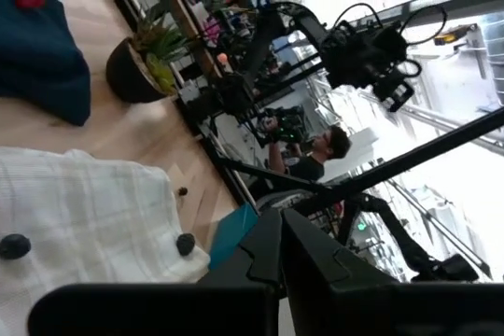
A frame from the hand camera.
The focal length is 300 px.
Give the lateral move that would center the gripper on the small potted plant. Left 0.186 meters.
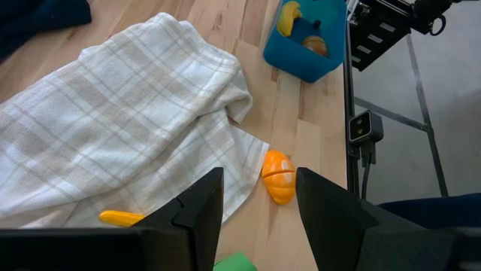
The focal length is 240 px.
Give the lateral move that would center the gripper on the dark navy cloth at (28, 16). Left 0.273 meters.
